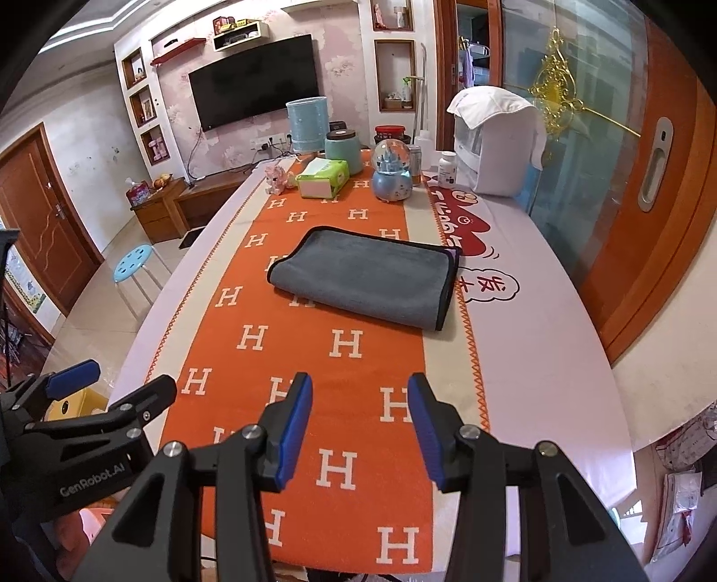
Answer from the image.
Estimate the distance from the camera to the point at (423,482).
0.255 m
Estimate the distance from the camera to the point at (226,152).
2.036 m
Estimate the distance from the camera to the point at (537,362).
0.335 m
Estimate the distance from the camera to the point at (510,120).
0.463 m
